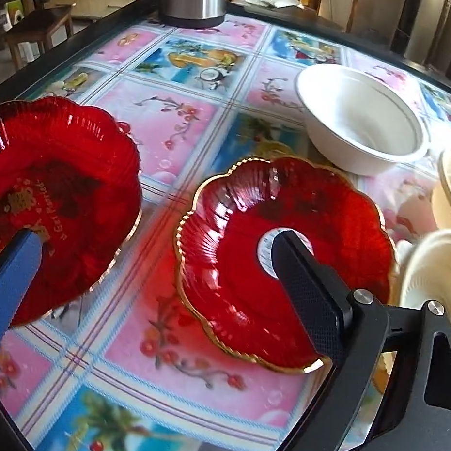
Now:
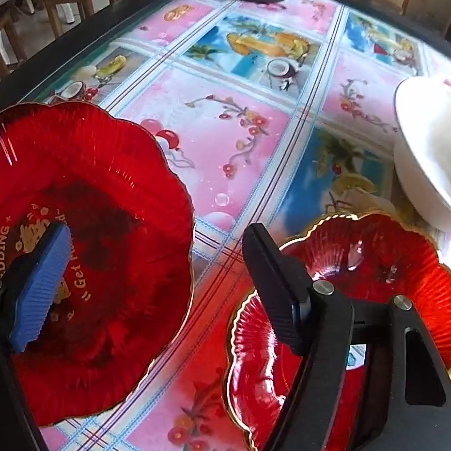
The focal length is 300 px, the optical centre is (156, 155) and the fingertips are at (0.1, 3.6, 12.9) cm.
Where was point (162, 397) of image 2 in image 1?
[131, 312]
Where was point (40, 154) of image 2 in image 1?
[23, 142]
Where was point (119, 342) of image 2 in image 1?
[91, 268]
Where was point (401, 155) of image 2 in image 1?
[310, 123]
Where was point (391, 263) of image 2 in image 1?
[310, 194]
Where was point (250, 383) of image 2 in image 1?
[197, 278]
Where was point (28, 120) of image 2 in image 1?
[13, 116]
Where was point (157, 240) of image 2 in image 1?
[118, 193]
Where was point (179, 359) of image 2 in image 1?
[141, 278]
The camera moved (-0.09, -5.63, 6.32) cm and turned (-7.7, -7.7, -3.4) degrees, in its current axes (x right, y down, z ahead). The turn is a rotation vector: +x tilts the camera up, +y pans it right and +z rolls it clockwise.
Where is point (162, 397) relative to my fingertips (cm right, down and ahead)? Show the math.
In image 1: (131, 312)
Lens distortion: too large to triangulate
Depth by eye ≈ 12.5 cm
Right of the camera ≈ 0.3 cm
Down from the camera ≈ 13.4 cm
From the fingertips = (right, down, depth) − fingertips = (0.3, 13.4, 12.5) − (0.1, 3.6, 12.9) = (0.2, 9.8, -0.4) cm
If I closed now, would that point be between the fingertips? no
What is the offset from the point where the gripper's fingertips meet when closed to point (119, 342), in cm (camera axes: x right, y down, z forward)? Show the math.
In image 1: (91, 268)
Lens distortion: too large to triangulate
Depth by eye ≈ 14.6 cm
Right of the camera ≈ -2.1 cm
Down from the camera ≈ 10.7 cm
From the fingertips = (right, down, depth) − fingertips = (-2.1, 10.7, 14.6) − (0.1, 3.6, 12.9) = (-2.2, 7.1, 1.7) cm
If I closed now, would that point be between the fingertips? no
